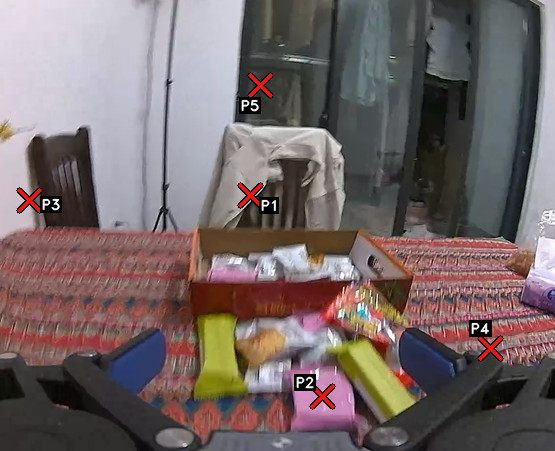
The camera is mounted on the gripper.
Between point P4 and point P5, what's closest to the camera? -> Point P4
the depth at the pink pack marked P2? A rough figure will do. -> 0.34 m
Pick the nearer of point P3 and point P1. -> Point P3
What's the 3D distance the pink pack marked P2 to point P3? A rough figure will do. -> 0.89 m
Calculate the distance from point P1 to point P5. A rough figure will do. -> 1.14 m
